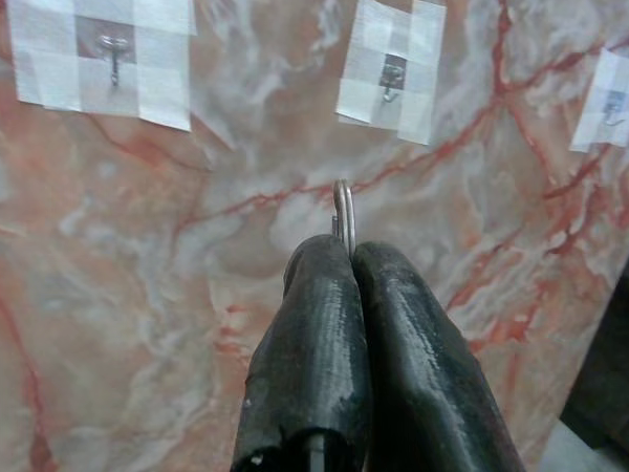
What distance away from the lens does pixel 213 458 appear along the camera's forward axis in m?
0.43

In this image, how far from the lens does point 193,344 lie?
1.200ft

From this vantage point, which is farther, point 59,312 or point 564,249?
point 564,249

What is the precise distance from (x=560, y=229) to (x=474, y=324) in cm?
15.9

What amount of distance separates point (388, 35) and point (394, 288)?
0.31 metres

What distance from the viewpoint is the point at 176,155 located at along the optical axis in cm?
29.9

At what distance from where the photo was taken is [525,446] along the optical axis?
0.72 metres

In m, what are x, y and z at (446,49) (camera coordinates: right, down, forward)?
(0.111, -0.158, 0.354)

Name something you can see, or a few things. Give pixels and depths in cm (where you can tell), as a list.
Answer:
- taped hooks [392,78]: 34.4 cm
- marble board [188,300]: 34.7 cm
- key ring [343,208]

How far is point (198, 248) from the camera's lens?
1.092ft

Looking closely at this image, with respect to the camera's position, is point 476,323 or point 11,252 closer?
point 11,252

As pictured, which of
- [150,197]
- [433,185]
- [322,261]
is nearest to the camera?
[322,261]

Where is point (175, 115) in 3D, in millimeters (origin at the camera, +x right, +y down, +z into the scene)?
(-96, -83, 289)

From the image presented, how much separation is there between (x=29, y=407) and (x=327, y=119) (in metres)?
0.33

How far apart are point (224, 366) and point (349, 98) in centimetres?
26.2

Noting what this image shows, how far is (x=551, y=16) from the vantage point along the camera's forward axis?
0.39m

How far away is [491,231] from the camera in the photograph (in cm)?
46.6

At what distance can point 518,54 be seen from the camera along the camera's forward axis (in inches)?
15.26
